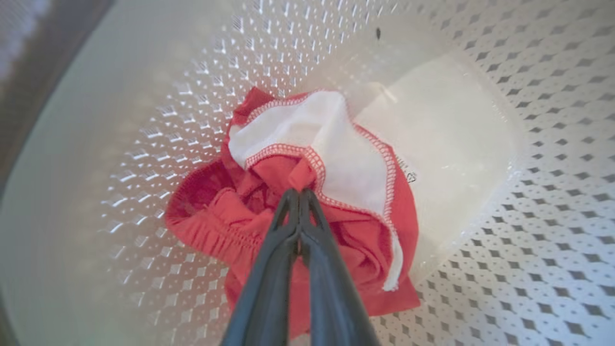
- How far is the basket at x=538, y=226 located from the point at x=486, y=301? In mm, please.
- 66 mm
- is the point at x=510, y=260 further away than 320 mm from cam
- no
- Can you measure the point at x=553, y=242 to the point at x=378, y=100? In mm, please.
- 159 mm
